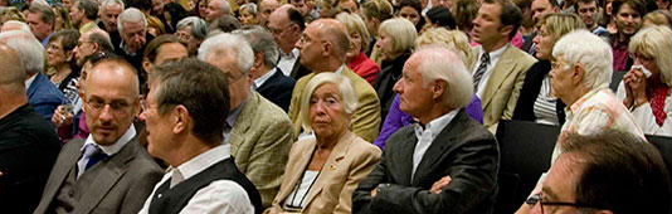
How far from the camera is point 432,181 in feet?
11.0

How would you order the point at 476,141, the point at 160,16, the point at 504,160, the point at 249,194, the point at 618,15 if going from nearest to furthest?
1. the point at 249,194
2. the point at 476,141
3. the point at 504,160
4. the point at 618,15
5. the point at 160,16

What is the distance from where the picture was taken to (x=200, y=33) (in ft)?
25.1

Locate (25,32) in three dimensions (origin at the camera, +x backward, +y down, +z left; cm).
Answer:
(-635, -45, 185)

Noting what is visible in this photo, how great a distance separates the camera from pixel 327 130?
3855 millimetres

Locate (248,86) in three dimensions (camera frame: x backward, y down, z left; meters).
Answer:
(-4.49, -0.09, 0.37)

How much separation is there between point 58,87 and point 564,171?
466 centimetres

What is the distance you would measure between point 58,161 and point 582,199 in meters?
2.00

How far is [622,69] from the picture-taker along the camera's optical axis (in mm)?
6245

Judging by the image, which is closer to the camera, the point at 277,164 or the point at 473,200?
the point at 473,200

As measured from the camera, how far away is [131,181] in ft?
10.7

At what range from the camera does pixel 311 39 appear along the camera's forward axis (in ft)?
17.6

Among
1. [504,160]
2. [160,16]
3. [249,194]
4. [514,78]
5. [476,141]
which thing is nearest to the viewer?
[249,194]

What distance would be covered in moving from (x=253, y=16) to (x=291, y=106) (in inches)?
212

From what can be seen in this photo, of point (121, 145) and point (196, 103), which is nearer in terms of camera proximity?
point (196, 103)

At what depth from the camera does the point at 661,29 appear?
15.3 feet

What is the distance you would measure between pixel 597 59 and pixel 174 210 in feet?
5.94

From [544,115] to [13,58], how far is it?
8.39 feet

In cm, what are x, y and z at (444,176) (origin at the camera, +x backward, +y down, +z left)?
(-331, 22, -34)

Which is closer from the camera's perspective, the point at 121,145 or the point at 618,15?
the point at 121,145

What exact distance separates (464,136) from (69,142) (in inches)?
51.9

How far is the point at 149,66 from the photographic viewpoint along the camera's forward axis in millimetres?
5514

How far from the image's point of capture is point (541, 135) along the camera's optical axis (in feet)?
13.1
